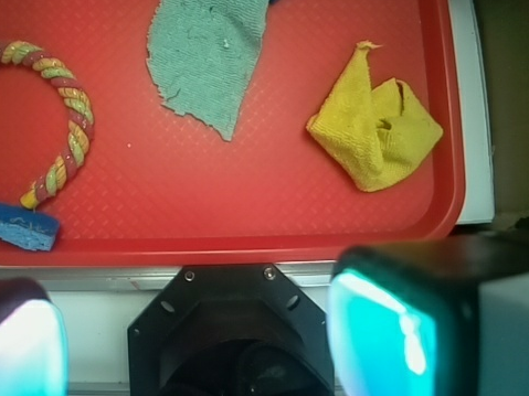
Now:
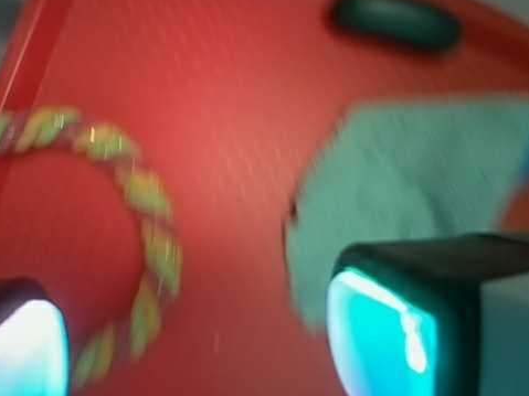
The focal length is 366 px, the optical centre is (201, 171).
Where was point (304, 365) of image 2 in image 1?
[186, 142]
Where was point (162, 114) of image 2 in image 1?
[52, 24]
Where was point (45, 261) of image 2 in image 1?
[8, 135]
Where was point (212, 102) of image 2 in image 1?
[80, 7]
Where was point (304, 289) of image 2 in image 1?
[170, 96]
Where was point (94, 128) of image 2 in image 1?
[12, 45]
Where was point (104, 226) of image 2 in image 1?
[37, 101]
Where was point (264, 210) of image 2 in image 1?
[131, 58]
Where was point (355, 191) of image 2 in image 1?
[182, 29]
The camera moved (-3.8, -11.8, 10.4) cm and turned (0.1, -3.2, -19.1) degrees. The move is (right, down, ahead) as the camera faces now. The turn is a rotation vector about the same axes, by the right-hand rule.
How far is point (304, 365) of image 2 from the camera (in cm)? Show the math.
Match in image 1: (186, 142)
Lens distortion: too large to triangulate
Estimated depth ≈ 17.5 cm
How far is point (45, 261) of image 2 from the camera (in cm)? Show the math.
Match in image 1: (8, 135)
Lens distortion: small
With the camera's turn undone = (8, 135) rotated by (-0.1, 3.2, 19.1) degrees = (55, 80)
Shift in y = 80 - 261 = -181 px
Pixels from centre = 80 - 171 = -91 px
Depth = (focal length · move down - pixels from centre · move ahead) / shift = (366 · (-11.8) - (-91) · 10.4) / (-181) = (-4318.8 - (-946.4)) / (-181) = -3372.4 / (-181) = 18.6 cm
